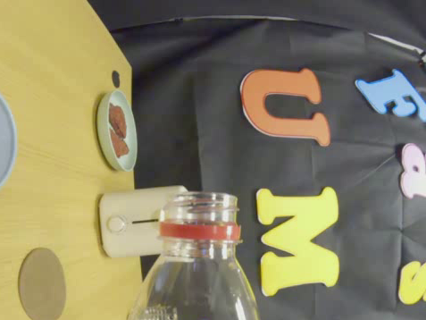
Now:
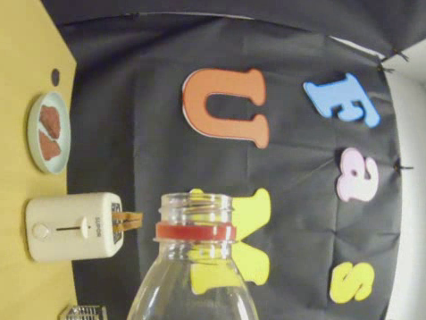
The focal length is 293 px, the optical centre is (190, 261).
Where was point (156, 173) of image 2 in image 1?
[223, 173]
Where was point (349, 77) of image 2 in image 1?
[396, 73]
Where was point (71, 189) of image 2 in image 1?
[141, 187]
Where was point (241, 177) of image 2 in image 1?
[307, 175]
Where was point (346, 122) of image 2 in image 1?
[401, 117]
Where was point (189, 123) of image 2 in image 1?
[251, 123]
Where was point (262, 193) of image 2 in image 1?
[328, 191]
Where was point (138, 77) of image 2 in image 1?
[196, 79]
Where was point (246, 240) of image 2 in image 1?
[314, 239]
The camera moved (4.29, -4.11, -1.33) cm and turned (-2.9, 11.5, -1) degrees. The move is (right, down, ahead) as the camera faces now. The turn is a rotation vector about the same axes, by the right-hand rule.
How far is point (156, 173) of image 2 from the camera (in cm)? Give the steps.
In image 1: (223, 173)
Lens distortion: too large to triangulate
Estimated depth ≈ 82.7 cm
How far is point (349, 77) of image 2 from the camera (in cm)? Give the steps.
In image 1: (396, 73)
Lens distortion: too large to triangulate
Estimated depth ≈ 89.1 cm
